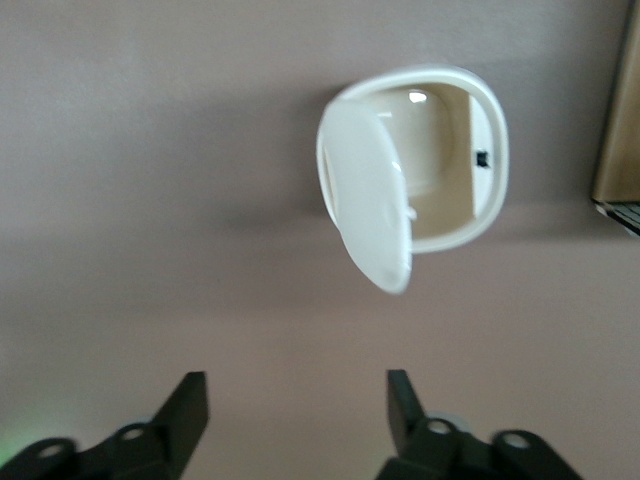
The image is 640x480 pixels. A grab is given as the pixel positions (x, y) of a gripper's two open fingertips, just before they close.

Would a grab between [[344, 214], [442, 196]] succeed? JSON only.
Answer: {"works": true}

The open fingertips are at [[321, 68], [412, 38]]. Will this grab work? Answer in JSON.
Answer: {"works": false, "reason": "misses"}

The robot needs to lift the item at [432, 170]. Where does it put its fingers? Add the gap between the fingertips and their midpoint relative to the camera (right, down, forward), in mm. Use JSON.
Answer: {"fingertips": [[336, 258], [444, 251]], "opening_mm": 68, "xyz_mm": [41, 9, 244]}

